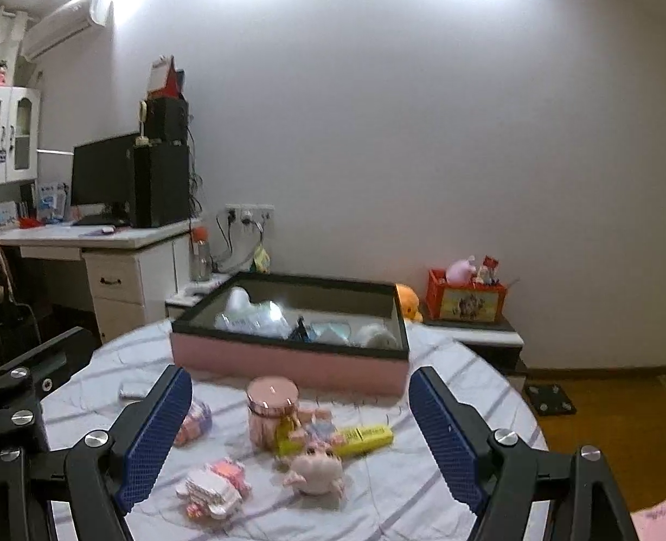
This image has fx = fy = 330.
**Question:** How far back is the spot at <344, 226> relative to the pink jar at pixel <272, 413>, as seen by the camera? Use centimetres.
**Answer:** 125 cm

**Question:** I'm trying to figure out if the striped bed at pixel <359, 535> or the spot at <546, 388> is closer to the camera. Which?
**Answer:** the striped bed at pixel <359, 535>

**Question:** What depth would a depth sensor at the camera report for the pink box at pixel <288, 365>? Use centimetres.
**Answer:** 35 cm

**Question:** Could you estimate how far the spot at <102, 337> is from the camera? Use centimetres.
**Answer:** 119 cm

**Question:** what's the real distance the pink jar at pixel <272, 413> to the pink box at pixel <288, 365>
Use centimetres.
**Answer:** 10 cm

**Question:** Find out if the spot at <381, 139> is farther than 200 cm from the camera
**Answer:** no

